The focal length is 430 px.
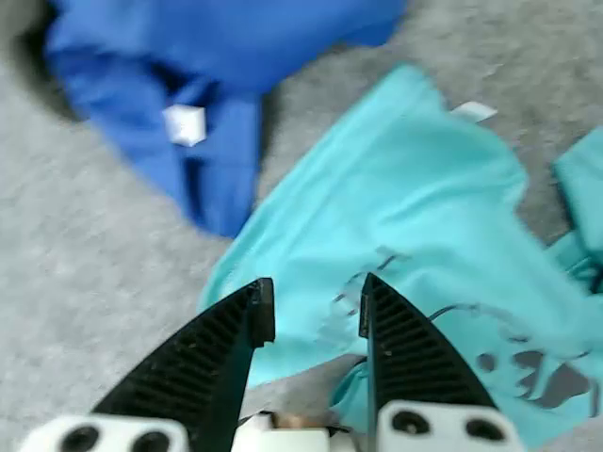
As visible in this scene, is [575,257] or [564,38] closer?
[564,38]

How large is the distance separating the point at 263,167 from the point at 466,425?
0.546 ft

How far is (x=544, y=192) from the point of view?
227 mm

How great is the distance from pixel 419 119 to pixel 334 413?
0.189 metres

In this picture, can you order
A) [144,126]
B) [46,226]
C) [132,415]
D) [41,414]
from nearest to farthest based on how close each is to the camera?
[132,415]
[144,126]
[46,226]
[41,414]

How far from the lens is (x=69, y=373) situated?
262mm

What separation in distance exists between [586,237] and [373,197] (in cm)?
12.3

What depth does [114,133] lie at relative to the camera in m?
0.201

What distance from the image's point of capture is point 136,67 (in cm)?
19.3

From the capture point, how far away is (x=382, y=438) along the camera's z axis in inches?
2.80

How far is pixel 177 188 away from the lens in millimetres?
209

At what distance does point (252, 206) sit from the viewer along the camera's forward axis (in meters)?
0.228

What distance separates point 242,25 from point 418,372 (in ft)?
0.425

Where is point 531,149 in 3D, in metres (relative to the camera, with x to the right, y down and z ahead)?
(0.123, -0.036, 0.219)

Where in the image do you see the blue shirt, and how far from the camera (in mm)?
(218, 38), 160 mm

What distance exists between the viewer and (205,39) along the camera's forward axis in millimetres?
160

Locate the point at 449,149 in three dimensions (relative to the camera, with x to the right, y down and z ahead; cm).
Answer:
(7.9, -3.5, 21.1)

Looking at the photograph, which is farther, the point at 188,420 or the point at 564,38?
the point at 564,38
